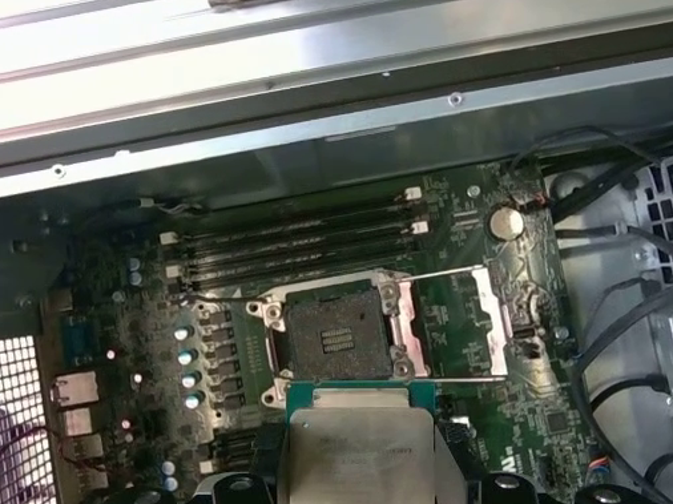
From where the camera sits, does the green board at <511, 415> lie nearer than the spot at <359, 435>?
no
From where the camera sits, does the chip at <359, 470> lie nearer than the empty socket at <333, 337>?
yes
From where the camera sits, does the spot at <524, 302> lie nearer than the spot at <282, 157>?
no
